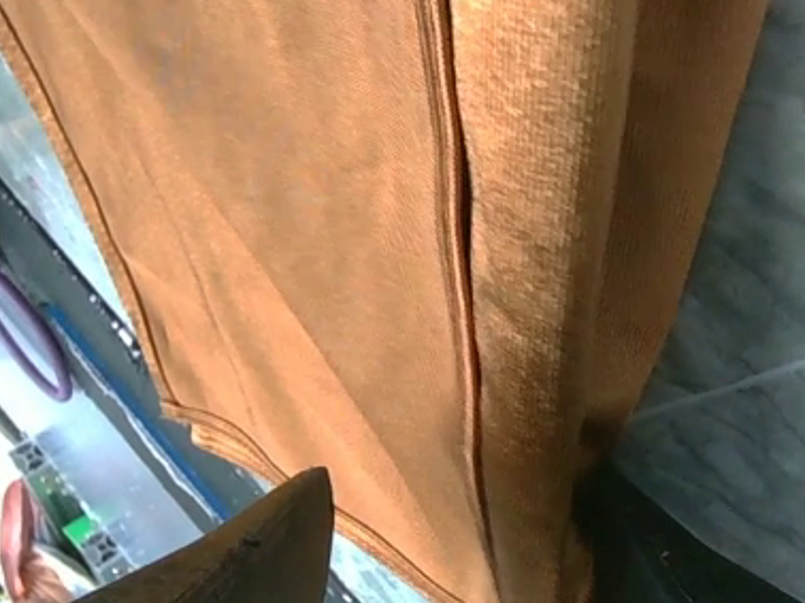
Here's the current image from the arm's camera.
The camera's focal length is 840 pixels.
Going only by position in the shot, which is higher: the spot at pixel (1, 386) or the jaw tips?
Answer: the spot at pixel (1, 386)
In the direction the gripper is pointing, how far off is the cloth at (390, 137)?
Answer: around 0.026 meters
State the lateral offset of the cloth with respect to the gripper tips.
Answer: left by 0.009 meters
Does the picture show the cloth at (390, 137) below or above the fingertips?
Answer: above
